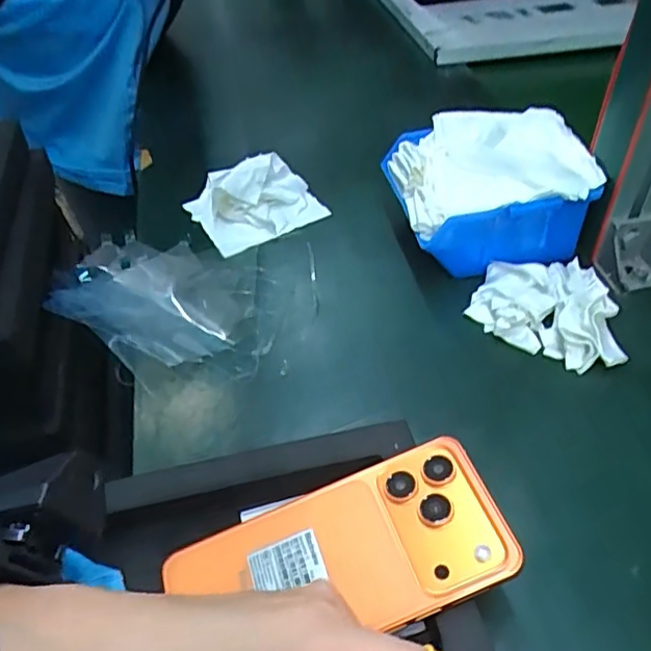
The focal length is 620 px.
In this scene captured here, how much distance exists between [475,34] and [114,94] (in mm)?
419

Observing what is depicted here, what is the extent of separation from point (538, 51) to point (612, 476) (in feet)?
1.705

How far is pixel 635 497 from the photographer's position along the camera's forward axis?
332mm

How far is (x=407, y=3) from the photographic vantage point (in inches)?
31.17

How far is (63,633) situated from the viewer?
7.80 inches

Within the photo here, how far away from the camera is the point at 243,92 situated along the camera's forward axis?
0.684 meters

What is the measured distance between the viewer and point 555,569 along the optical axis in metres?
0.317

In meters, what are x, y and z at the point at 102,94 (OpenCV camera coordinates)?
(-0.248, -0.257, 0.686)

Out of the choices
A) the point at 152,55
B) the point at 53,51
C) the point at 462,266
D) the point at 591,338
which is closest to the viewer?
the point at 591,338

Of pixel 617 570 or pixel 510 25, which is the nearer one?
pixel 617 570

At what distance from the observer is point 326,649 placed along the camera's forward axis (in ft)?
0.609

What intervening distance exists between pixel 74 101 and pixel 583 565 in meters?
0.682

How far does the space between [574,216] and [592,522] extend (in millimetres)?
214

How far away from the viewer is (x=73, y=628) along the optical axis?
0.200m

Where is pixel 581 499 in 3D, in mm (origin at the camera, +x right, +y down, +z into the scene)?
(140, 95, 338)

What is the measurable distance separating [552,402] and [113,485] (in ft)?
0.872

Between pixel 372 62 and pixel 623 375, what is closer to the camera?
pixel 623 375

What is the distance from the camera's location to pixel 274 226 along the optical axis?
1.688 feet

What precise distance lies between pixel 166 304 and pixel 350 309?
0.456 feet

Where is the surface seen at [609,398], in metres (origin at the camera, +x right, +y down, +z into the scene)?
(0.177, 0.046, 0.383)

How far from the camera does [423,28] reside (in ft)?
2.364

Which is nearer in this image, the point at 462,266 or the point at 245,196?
the point at 462,266

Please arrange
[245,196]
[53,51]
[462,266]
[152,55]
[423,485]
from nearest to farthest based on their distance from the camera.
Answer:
[423,485]
[462,266]
[245,196]
[53,51]
[152,55]
